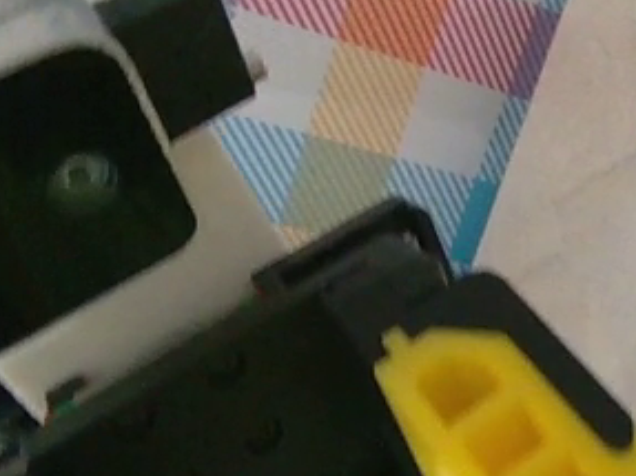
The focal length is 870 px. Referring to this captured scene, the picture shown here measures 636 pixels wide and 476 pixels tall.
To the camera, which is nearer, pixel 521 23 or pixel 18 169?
pixel 18 169

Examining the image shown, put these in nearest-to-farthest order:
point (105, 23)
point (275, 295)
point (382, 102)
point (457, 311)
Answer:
point (105, 23), point (457, 311), point (275, 295), point (382, 102)

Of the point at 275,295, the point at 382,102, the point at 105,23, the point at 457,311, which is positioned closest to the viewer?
the point at 105,23

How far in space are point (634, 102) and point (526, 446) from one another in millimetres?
529

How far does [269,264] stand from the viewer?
16.8 cm

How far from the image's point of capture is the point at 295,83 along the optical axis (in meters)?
0.760

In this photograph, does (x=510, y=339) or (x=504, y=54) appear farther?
(x=504, y=54)

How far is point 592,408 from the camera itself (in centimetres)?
11.9

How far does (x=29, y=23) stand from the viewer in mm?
110

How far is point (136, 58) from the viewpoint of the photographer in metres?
0.117

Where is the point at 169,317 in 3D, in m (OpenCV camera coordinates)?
(-0.027, 0.015, 0.170)

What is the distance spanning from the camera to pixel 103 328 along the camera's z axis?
0.558ft

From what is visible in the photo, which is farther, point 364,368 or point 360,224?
point 360,224

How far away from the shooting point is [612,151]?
1.991ft

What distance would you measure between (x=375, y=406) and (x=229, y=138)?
2.062ft

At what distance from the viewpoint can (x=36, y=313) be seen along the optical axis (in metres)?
0.133

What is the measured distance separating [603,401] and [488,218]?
2.158 feet

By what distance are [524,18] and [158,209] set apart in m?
0.717

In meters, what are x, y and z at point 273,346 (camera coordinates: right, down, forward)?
(-0.007, 0.018, 0.149)

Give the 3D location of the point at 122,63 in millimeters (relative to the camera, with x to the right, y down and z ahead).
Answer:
(-24, -22, 112)

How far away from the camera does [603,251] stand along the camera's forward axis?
0.595 meters

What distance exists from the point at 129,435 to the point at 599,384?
7.4 cm

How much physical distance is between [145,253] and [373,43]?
0.655m
